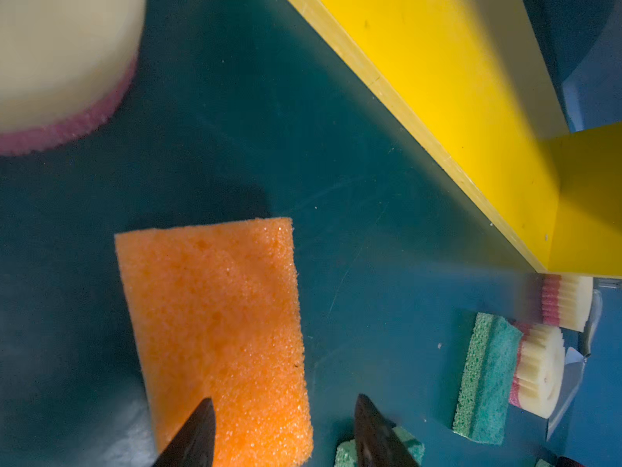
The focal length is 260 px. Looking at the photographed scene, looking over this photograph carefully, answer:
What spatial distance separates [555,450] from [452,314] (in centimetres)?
53.8

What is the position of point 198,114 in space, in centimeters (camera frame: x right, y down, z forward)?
(-5.1, -4.8, 11.6)

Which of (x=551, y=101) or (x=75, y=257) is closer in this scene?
(x=75, y=257)

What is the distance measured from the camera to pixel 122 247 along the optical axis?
0.088m

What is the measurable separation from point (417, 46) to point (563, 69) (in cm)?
38.1

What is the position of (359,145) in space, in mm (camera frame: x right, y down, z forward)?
(30, -51, 179)

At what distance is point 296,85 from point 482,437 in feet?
1.066

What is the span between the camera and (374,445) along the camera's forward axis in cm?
7.0

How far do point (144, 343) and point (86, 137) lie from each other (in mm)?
74

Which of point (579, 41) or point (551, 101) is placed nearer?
point (551, 101)

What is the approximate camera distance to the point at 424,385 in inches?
8.92

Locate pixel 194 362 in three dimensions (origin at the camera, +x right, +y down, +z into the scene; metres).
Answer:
(-0.046, 0.048, 0.096)

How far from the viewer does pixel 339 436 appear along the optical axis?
6.52 inches

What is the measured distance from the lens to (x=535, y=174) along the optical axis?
34.7 centimetres

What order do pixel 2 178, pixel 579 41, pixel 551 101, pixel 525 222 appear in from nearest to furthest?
1. pixel 2 178
2. pixel 525 222
3. pixel 551 101
4. pixel 579 41

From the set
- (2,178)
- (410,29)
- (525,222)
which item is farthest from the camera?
(525,222)

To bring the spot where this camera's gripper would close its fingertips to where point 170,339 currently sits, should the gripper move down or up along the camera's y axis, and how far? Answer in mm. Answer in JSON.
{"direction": "up", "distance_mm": 22}

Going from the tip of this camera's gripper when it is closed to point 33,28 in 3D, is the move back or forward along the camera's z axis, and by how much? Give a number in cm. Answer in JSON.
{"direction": "back", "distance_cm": 2.5}

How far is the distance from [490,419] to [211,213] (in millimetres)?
320

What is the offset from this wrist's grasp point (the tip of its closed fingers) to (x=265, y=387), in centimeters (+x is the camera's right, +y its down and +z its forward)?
(-1.0, 0.5, 2.2)

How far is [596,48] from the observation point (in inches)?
16.23

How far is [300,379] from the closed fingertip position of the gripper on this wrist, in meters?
0.034

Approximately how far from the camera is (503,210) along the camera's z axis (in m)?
0.294

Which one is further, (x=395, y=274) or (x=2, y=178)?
(x=395, y=274)

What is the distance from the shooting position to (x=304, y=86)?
0.498 ft

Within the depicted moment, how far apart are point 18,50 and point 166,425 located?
0.116 meters

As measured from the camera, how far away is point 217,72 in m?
0.122
